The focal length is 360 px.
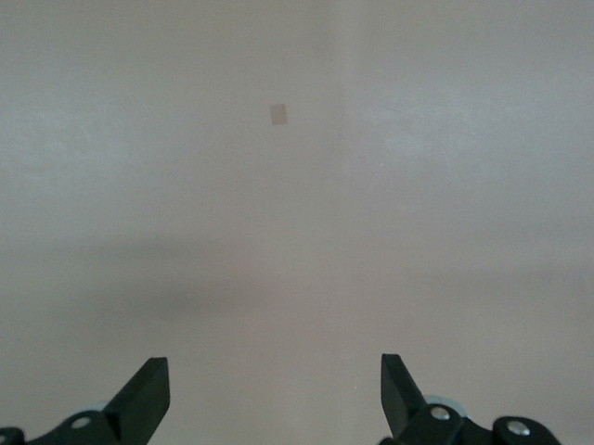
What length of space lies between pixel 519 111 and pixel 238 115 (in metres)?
0.434

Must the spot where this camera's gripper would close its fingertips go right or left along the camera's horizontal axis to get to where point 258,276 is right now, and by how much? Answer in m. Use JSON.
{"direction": "left", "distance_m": 0.057}

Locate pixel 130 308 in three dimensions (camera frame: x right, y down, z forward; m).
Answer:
(-0.279, 0.135, 0.589)

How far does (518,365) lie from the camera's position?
620 mm

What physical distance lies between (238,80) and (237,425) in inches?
22.67

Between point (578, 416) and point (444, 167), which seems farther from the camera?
point (578, 416)

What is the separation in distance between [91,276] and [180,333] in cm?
17.0

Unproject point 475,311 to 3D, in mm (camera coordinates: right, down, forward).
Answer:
(296, 143, 602)

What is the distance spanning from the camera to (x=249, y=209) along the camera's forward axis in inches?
22.37

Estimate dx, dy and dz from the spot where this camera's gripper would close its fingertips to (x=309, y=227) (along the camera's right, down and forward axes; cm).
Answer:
(2.6, -6.1, 41.0)

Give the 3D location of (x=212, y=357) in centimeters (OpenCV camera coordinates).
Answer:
(-14.8, 22.2, 60.6)

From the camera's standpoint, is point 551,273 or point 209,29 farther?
point 551,273

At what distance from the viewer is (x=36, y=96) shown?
53.4 cm

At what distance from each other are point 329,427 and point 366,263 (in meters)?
0.305

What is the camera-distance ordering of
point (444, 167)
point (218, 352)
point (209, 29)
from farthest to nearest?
point (218, 352) > point (444, 167) > point (209, 29)

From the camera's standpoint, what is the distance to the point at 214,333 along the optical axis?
60.0cm

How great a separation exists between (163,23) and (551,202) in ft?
2.168

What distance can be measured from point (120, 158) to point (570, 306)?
77.6 centimetres

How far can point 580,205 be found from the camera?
0.578m

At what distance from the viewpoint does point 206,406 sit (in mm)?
620

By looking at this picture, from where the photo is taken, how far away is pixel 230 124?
0.547 meters

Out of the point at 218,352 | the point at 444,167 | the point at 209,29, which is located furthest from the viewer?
the point at 218,352

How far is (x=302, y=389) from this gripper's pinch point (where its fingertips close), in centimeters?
50.6

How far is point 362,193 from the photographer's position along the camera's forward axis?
56.8 centimetres

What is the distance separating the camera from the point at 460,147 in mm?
559

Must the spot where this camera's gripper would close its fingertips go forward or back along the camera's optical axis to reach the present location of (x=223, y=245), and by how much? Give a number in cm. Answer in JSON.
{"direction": "forward", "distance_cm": 41.3}

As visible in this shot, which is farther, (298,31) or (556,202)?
(556,202)
